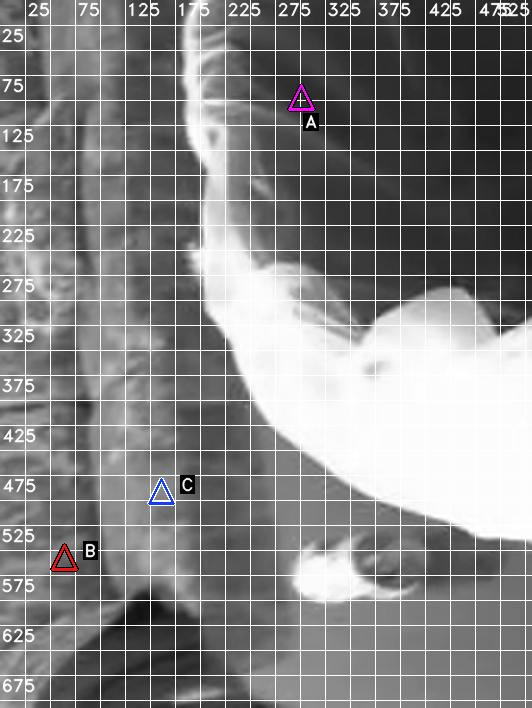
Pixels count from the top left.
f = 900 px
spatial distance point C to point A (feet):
5
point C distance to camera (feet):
6
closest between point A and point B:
point A
